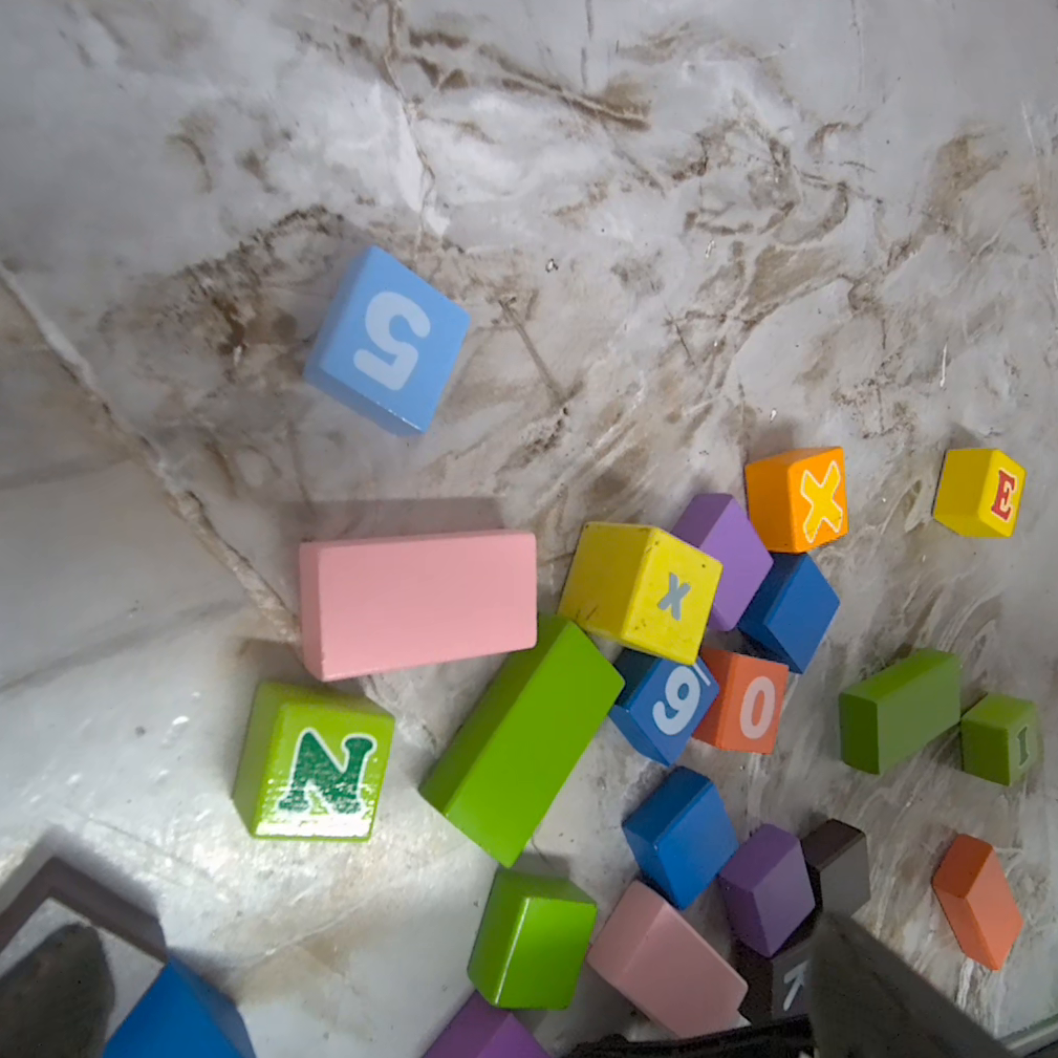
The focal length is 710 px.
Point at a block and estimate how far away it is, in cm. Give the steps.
Position in the image: (505, 763)
Edges: (462, 831), (590, 639)
Apparent size = √((590 − 462)² + (831 − 639)²) = 231 px
True size ≈ 6.0 cm
Depth = focal length × true size ÷ apparent size = 710 × 6.0 ÷ 231 = 18.4 cm
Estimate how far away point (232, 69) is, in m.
0.157
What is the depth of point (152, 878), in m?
0.164
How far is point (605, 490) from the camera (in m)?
0.218
